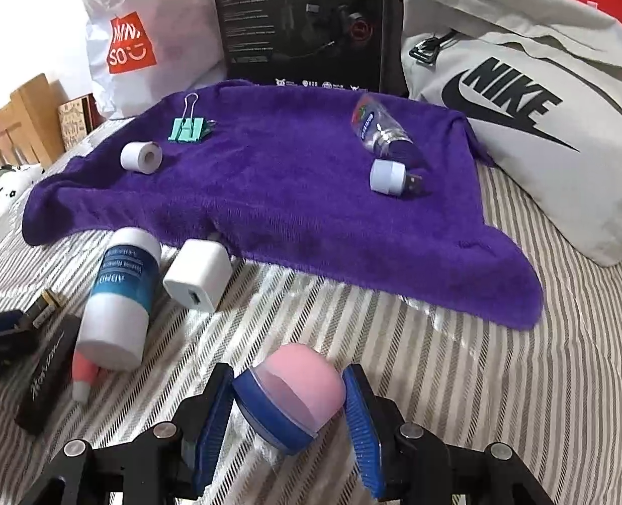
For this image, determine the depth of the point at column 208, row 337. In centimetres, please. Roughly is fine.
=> about 15 centimetres
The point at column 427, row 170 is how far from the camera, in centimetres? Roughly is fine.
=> about 23 centimetres
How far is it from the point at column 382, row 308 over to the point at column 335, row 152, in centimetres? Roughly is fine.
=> about 15 centimetres
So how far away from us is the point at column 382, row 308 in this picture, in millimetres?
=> about 155 millimetres
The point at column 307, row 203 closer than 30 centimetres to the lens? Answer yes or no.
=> yes
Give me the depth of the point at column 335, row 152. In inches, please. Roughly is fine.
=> about 10 inches
